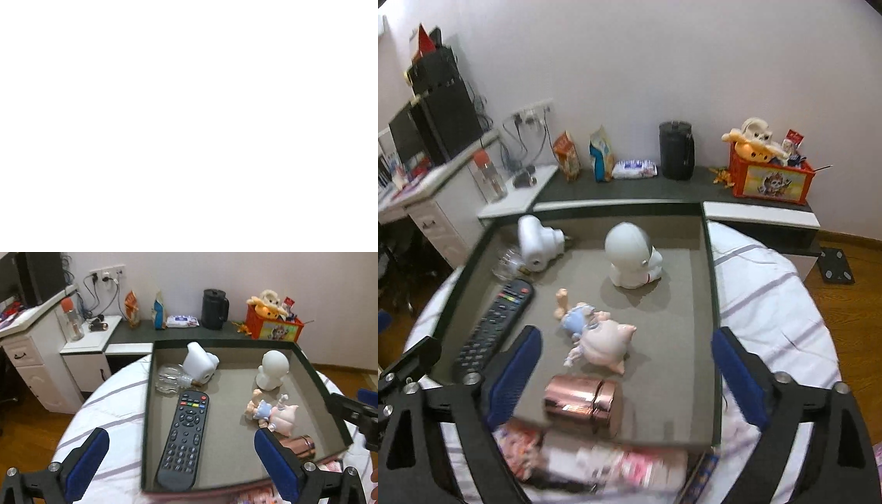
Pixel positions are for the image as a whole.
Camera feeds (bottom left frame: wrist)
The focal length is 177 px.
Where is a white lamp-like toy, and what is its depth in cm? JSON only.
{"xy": [200, 363], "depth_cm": 26.7}
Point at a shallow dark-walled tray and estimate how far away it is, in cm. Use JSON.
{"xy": [146, 418], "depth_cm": 19.7}
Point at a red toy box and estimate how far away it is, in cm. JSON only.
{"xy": [273, 324], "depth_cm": 86.1}
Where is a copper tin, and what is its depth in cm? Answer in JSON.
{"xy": [303, 446], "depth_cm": 16.2}
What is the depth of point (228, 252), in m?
0.800
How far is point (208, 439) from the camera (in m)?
0.226
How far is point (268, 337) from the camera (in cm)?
92.4
